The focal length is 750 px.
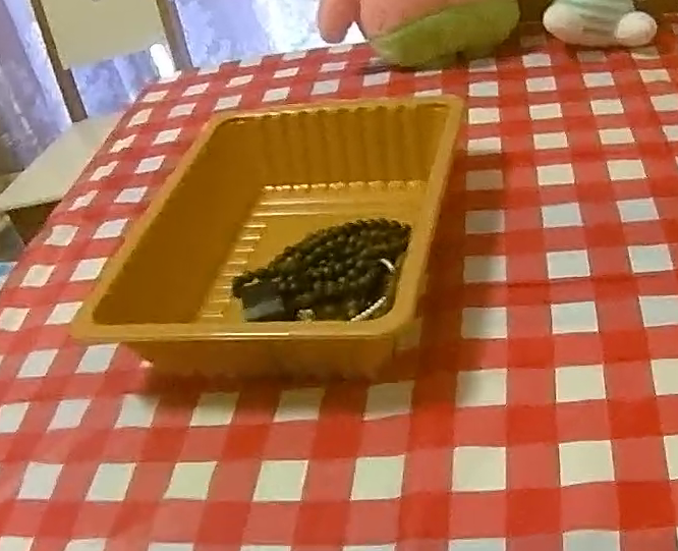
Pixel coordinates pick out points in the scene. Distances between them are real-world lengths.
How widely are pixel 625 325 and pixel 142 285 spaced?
31.4 cm

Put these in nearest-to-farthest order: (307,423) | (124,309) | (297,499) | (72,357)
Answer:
1. (297,499)
2. (307,423)
3. (124,309)
4. (72,357)

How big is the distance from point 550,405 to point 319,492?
134 mm

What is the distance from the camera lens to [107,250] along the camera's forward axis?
64.8 cm

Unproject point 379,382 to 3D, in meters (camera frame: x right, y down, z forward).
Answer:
(0.024, 0.063, 0.448)

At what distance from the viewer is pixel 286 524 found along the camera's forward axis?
1.258 ft

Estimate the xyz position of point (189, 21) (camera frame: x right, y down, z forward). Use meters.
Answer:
(-0.364, -0.624, 1.766)

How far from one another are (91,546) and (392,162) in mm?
373

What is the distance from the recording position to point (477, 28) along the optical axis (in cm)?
73.0

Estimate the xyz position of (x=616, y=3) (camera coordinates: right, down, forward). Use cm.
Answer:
(26.7, -28.1, 69.5)

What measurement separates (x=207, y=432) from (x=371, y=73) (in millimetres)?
479

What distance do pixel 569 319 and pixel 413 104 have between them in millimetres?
229

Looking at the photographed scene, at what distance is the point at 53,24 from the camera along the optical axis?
69.06 inches

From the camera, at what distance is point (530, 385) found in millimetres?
415

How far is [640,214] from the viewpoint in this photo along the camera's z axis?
0.512 m

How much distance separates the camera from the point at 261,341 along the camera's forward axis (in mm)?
415

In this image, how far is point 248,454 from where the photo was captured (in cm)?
42.7

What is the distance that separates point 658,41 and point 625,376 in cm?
47.8

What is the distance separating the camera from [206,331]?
1.397 feet

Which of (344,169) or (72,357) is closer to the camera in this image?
(72,357)

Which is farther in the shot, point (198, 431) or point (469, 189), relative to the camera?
point (469, 189)

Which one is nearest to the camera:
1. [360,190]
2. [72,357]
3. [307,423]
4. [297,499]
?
[297,499]

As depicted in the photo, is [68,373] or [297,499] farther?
[68,373]
